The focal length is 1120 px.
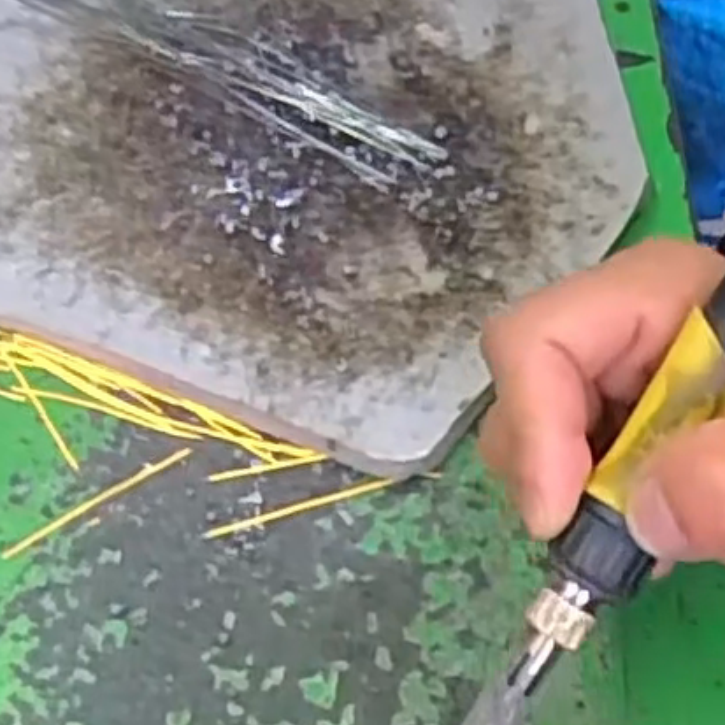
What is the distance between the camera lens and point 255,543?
0.912 feet

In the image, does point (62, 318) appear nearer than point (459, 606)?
No

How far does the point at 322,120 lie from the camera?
1.148 feet

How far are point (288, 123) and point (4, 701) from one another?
0.19 metres

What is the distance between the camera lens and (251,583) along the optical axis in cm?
27.2

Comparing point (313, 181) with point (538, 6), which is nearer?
point (313, 181)

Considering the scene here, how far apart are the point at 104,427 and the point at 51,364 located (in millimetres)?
27

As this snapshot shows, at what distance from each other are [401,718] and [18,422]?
0.421 ft

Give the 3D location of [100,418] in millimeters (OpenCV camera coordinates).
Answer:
(-70, 15, 300)

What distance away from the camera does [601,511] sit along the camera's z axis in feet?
0.69

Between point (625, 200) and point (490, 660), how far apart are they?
0.14 meters

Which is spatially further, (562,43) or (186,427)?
(562,43)

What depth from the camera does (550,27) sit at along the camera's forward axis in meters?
0.38

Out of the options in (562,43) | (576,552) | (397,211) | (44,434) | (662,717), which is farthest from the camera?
(562,43)

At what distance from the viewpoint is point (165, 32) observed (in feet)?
1.24

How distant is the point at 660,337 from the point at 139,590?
0.447 feet

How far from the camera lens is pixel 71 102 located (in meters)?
0.36

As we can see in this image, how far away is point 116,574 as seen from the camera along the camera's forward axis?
272 mm

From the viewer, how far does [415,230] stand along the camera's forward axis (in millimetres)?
322

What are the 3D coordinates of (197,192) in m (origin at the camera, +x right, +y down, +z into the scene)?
(-0.049, -0.051, 0.335)

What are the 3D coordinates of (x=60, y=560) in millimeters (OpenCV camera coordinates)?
(-74, 48, 275)

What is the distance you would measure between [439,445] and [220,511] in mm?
58

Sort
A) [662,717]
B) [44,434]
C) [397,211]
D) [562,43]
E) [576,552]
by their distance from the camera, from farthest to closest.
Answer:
[562,43]
[397,211]
[44,434]
[662,717]
[576,552]
